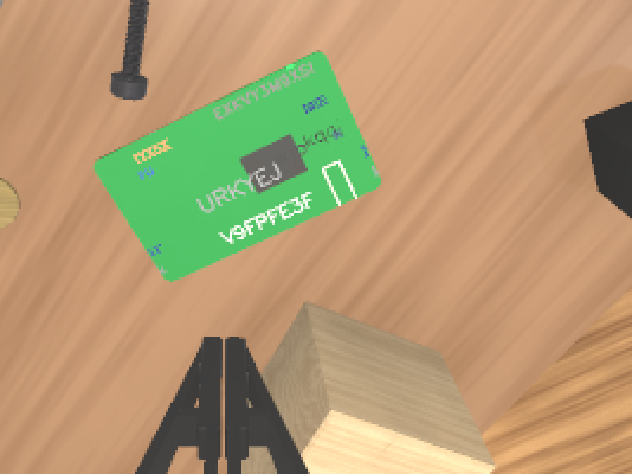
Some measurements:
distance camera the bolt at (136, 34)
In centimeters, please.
Somewhere near 20.2 cm.
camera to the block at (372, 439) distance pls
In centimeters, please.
Looks like 22.1 cm.
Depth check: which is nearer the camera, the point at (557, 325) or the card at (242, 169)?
The closer one is the card at (242, 169).
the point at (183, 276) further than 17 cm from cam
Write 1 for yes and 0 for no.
1
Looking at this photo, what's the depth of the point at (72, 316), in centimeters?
I'd say 25.5 cm.
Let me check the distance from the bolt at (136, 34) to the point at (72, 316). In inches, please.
Looks like 4.4 in.
